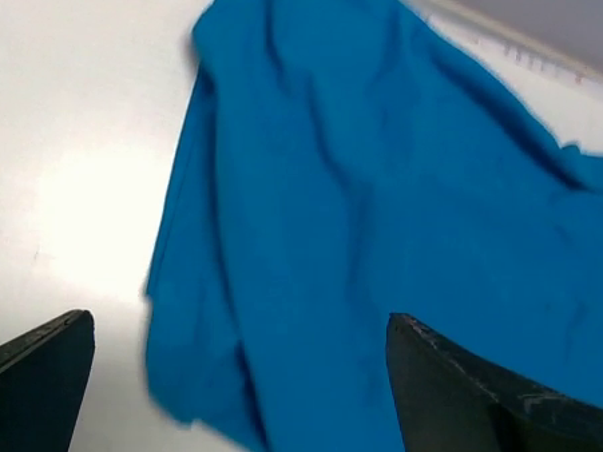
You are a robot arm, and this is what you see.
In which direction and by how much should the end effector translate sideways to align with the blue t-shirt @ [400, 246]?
right: 0.106 m
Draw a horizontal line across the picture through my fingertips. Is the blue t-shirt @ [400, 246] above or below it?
above
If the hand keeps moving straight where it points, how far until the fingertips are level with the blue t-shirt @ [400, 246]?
0.164 m
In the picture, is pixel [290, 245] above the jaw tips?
yes
